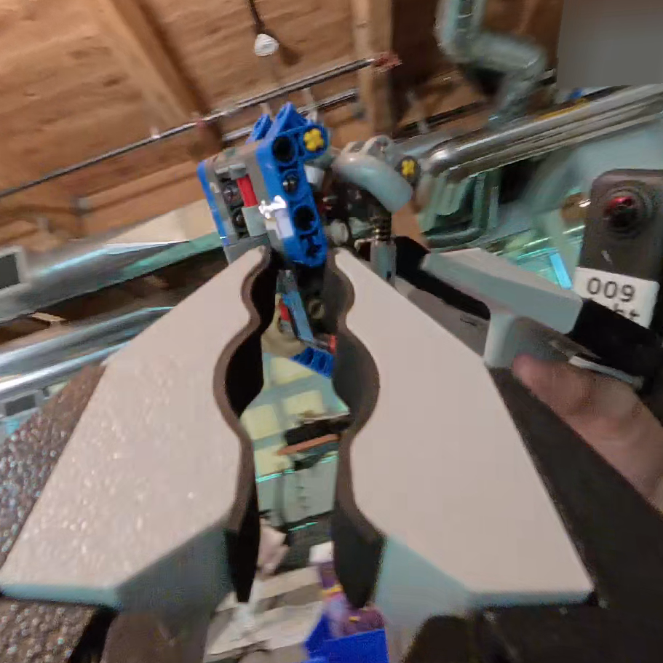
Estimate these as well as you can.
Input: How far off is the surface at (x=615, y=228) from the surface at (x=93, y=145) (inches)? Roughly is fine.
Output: about 169 inches
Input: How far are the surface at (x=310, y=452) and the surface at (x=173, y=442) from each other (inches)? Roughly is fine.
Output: about 124 inches
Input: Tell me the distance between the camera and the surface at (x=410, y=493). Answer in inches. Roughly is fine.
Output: about 3 inches
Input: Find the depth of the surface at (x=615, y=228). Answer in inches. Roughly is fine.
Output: about 12 inches
